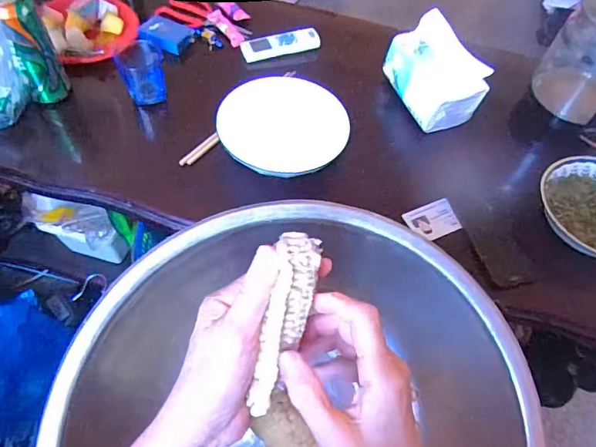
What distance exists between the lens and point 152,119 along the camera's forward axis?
0.770 m

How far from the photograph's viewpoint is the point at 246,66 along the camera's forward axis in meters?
0.809

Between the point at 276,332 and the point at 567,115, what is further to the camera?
the point at 567,115

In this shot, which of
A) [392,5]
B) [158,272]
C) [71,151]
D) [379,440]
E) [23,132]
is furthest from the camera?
[392,5]

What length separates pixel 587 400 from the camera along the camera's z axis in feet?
2.966

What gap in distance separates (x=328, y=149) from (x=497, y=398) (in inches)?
16.14

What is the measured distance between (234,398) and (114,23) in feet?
2.589

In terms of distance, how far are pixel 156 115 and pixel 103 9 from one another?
0.789ft

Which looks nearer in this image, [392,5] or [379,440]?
[379,440]

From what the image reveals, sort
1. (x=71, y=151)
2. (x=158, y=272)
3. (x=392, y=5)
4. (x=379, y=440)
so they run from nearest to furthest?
1. (x=379, y=440)
2. (x=158, y=272)
3. (x=71, y=151)
4. (x=392, y=5)

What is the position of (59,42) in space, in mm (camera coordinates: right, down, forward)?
(-426, -323, 771)

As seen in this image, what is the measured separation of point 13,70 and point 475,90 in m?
0.719

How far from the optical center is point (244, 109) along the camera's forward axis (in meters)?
0.668

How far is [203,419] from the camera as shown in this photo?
264mm

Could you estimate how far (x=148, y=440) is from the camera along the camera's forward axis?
0.271 m

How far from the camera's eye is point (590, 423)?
2.907 feet

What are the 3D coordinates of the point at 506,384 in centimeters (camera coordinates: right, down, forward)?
(17.4, 13.5, 36.0)

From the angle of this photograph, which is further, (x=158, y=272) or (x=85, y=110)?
(x=85, y=110)

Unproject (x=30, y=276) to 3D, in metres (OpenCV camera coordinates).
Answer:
(-0.603, 0.119, 0.972)

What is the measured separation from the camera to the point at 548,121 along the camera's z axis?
763 mm

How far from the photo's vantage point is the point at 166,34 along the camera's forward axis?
0.806m

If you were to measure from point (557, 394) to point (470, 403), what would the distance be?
1.417 feet

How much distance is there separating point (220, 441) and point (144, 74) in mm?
607
